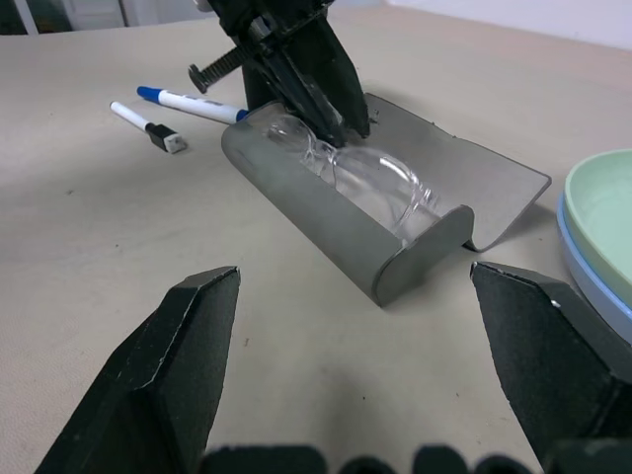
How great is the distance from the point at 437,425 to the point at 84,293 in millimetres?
153

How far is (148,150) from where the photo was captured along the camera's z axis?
27.5 cm

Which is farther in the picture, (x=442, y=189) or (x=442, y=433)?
(x=442, y=189)

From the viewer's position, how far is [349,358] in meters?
0.146

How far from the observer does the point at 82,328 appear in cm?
15.7

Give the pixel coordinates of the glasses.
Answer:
[365,182]

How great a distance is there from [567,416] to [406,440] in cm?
6.7

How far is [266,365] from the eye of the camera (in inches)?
5.65

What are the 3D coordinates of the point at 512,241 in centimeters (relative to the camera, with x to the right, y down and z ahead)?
(10.2, 0.2, 19.6)

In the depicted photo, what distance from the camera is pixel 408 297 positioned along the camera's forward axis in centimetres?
16.9

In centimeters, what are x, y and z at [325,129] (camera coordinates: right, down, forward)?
(0.9, -6.5, 23.4)

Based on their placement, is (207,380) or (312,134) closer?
(207,380)

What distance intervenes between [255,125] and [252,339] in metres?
0.149

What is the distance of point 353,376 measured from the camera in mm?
140

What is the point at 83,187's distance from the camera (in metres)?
0.237

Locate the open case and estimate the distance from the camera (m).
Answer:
(395,252), 0.153 m

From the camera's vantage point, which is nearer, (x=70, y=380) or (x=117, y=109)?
(x=70, y=380)

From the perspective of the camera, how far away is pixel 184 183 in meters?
0.241

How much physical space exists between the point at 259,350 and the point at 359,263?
0.175ft
